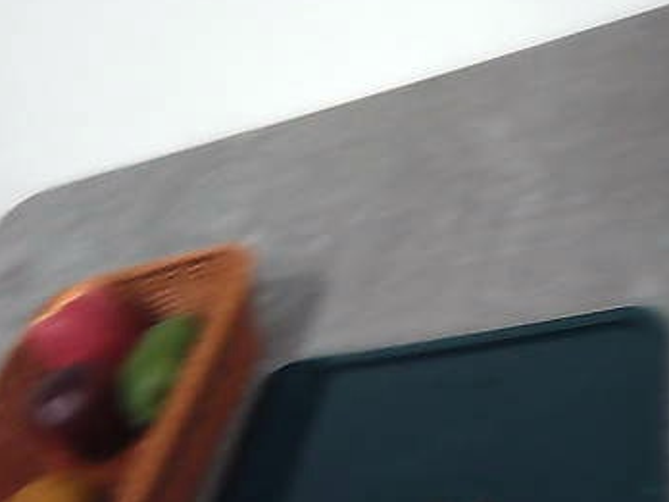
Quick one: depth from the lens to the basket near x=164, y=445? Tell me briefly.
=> Somewhere near 483 millimetres.
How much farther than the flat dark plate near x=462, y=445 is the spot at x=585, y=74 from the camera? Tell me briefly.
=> About 239 millimetres.
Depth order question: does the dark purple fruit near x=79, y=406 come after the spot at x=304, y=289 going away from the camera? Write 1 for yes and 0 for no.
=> 0
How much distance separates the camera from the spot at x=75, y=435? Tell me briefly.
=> Approximately 567 millimetres.
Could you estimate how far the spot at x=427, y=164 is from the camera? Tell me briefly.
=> About 702 millimetres.
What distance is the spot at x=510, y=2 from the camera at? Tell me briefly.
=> I'd say 750 millimetres.
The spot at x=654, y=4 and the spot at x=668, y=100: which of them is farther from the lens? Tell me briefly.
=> I think the spot at x=654, y=4.
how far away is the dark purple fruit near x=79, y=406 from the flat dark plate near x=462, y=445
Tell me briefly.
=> Approximately 249 millimetres.
